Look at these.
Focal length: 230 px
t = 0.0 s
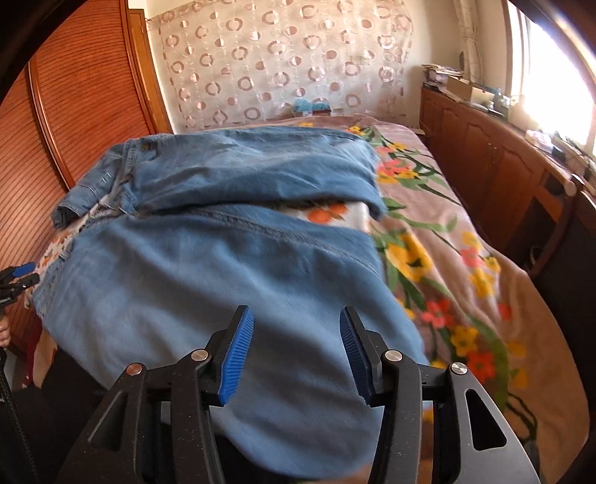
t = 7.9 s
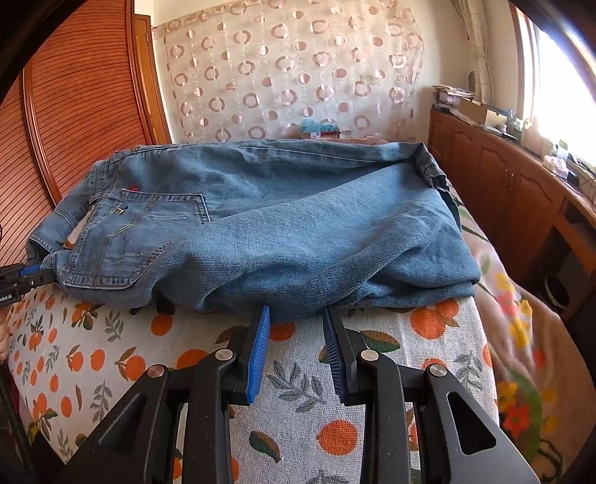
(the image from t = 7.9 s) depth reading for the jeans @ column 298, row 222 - 6 in
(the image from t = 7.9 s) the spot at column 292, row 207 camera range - 7 in
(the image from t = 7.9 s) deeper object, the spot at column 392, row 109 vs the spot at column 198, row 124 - the spot at column 198, row 124
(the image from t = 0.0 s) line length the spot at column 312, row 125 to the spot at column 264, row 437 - 54 in
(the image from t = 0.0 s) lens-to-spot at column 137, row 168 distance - 14 in
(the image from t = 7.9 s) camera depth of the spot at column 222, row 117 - 68 in
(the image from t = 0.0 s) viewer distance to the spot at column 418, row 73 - 51 in
